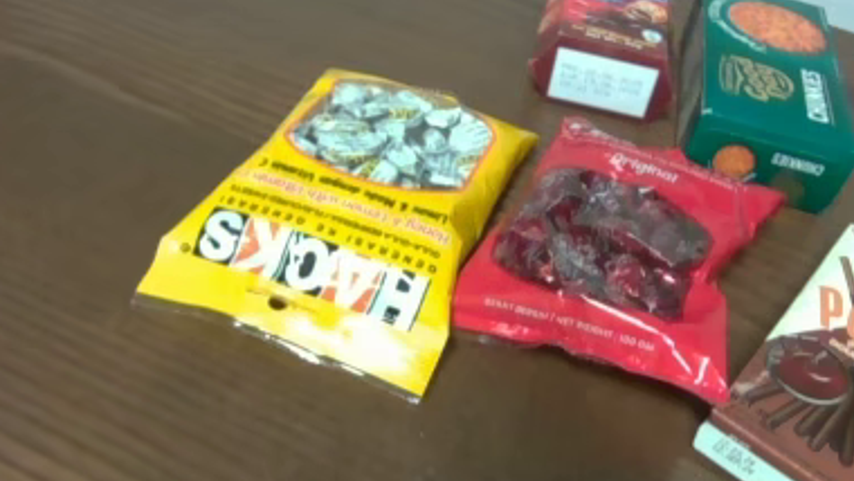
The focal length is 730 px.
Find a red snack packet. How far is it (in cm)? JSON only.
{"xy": [585, 279], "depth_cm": 27.4}
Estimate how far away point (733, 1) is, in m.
0.426
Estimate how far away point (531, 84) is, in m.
0.415
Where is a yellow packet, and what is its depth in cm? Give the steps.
Position in the image: (326, 241)
Endpoints: (234, 171), (458, 270)
Size in pixels = √((458 - 234)² + (270 - 171)²) = 245 px
Actual size ≈ 9.9 cm
Depth = focal length × actual size / size in pixels = 730 × 9.9 / 245 = 29.5 cm
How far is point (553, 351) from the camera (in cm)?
28.6
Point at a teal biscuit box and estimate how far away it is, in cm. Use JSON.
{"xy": [765, 111], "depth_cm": 35.1}
